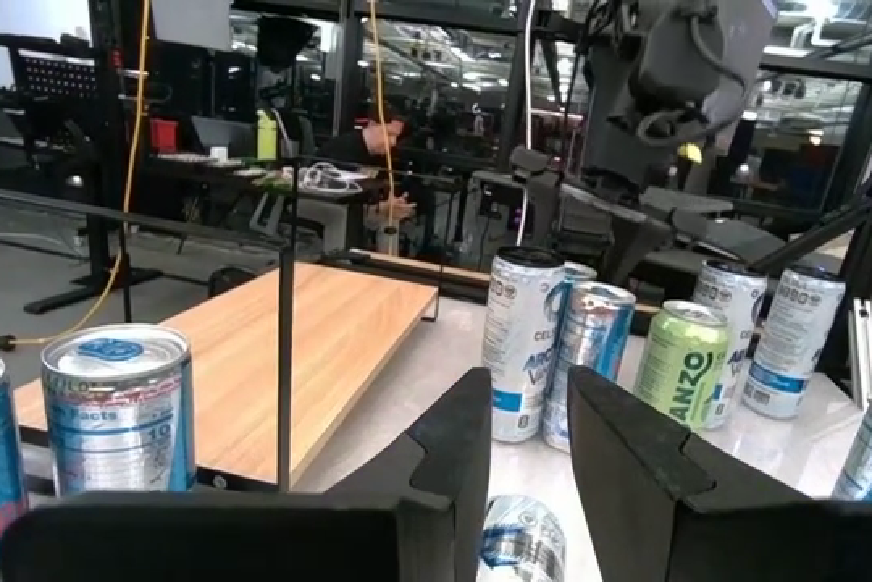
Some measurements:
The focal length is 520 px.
Input: If x runs from the photo's left edge rightward, is the silver can near x=525, y=293's x minus the green can near x=687, y=345's x negative?
Output: yes
Input: If a tool sweeps the silver can near x=525, y=293 rightward in the camera image, does the silver can near x=525, y=293 get closer to the green can near x=687, y=345?
Output: yes
